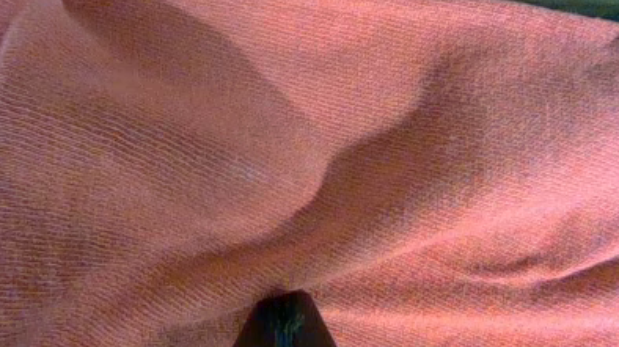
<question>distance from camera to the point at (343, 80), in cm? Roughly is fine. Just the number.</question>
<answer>9</answer>
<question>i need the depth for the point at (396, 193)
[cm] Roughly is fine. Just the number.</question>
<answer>9</answer>
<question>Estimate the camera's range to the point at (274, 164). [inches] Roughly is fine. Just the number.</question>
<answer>4</answer>
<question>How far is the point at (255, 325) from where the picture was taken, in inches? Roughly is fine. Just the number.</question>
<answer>3</answer>
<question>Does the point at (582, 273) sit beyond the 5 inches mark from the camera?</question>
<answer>no</answer>
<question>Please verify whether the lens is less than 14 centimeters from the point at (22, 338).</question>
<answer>yes</answer>
